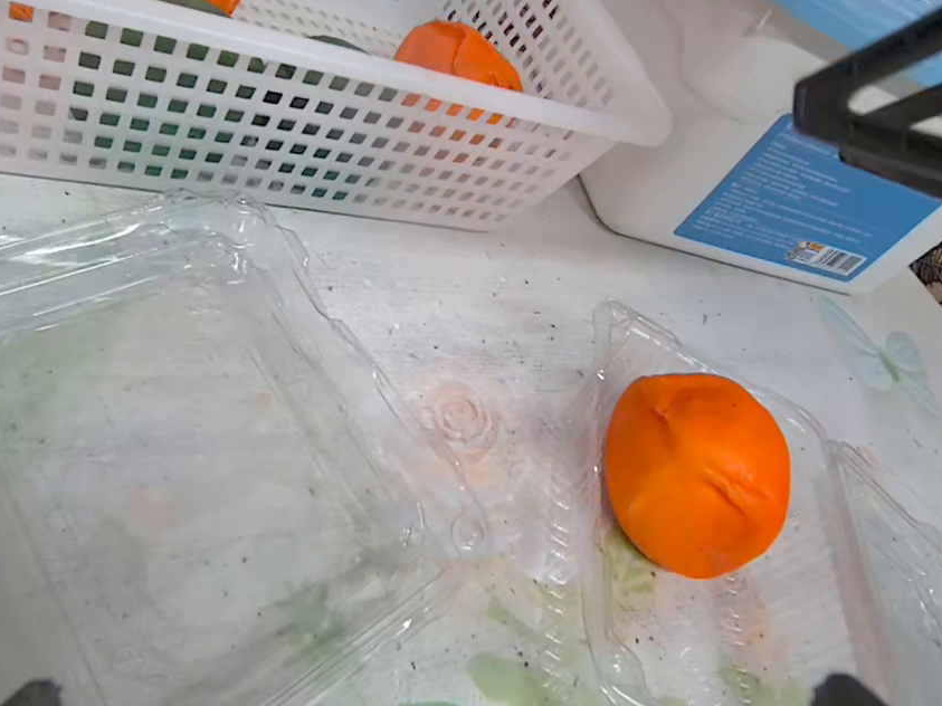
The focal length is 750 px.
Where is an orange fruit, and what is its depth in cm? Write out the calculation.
Position in the image: (697, 454)
Edges: (605, 476), (790, 476)
Span in pixels = 790 − 605 = 185 px
Real span ≈ 7.3 cm
Distance = focal length × real span / span in pixels = 750 × 7.3 / 185 = 29.6 cm
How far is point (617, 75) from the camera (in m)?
0.39
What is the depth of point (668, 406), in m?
0.31
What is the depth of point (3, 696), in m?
0.19
